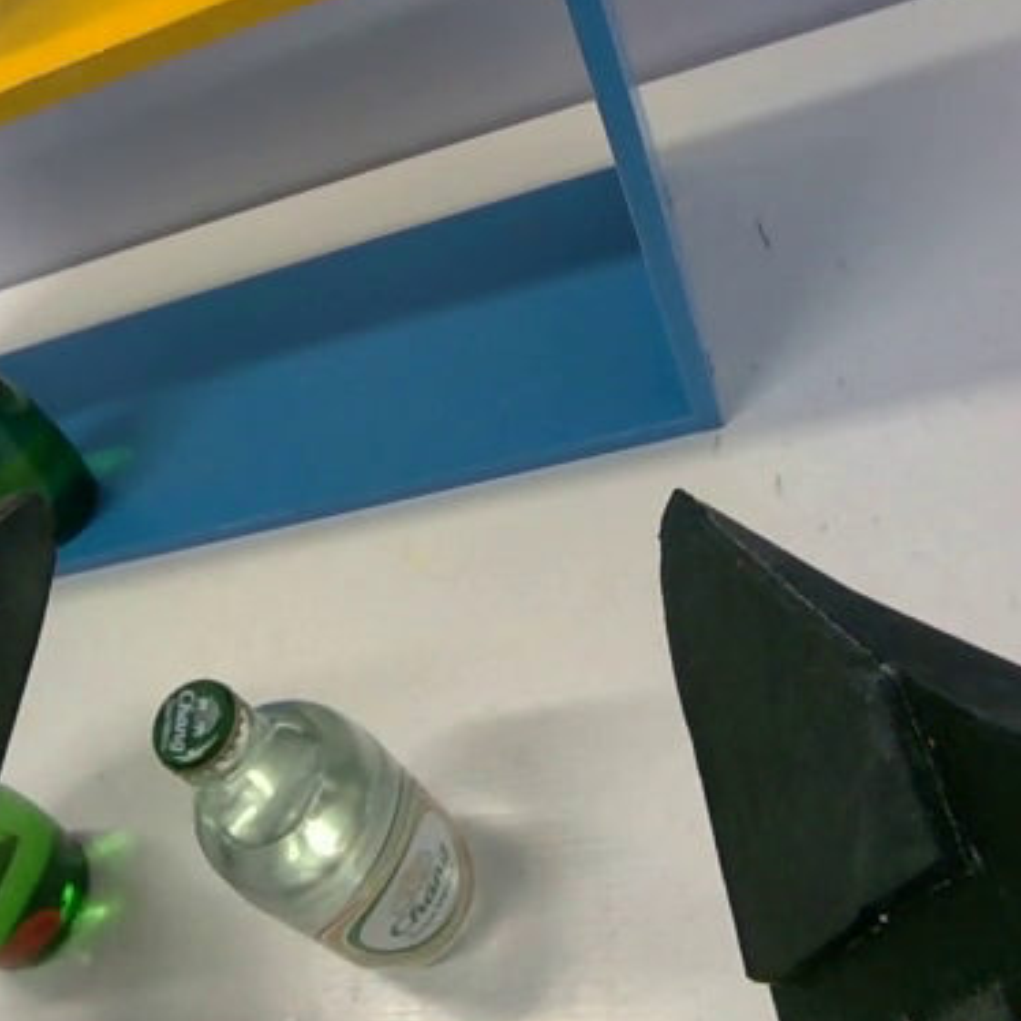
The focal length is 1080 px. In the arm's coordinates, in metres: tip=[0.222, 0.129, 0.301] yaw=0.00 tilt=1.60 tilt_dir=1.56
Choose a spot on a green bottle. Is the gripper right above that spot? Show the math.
Green bottle: at (23, 896)
Where the gripper would land: (731, 1004)
Error right in the image ≈ -0.270 m
Error up in the image ≈ 0.050 m
Image right, in the arm's axes = (cos(yaw), sin(yaw)) = (cos(0.00), sin(0.00)) = (1.000, 0.000)
Image up, in the arm's axes = (-sin(yaw), cos(yaw)) = (0.000, 1.000)
Move = error right * image right + error up * image up = -0.270 * (1.000, 0.000) + 0.050 * (0.000, 1.000) = (-0.270, 0.050) m
Goal = tip + move = (0.222, 0.129) + (-0.270, 0.050) = (-0.048, 0.179) m
Length of the move = sqrt((-0.270)^2 + 0.050^2) = 0.275 m
Lined up (within 0.02 m)? 0.275 >= 0.02, so no
